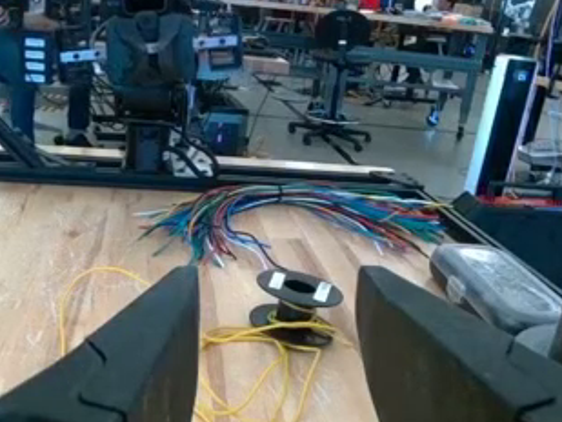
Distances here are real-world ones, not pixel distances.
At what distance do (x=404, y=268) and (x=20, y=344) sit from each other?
0.375 metres

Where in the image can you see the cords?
(281, 197)

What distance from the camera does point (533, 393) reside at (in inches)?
2.55

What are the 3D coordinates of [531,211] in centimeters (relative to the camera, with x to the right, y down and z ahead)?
(91.2, 0.1, 225.0)

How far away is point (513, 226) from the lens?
2.250 metres

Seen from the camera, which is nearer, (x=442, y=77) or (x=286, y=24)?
(x=286, y=24)

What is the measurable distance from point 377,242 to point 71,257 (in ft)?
1.078

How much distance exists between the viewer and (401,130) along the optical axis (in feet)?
16.002

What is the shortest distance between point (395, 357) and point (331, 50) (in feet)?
13.597

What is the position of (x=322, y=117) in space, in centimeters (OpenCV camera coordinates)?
(30.0, -70.7, 446.6)

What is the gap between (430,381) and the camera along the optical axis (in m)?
0.079

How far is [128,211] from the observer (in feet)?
2.146

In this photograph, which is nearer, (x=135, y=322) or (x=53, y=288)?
(x=135, y=322)

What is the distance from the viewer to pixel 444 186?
3559 mm

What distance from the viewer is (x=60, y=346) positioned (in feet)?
1.326

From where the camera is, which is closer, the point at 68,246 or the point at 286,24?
the point at 68,246

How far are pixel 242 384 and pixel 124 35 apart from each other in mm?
333

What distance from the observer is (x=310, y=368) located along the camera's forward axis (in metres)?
0.425
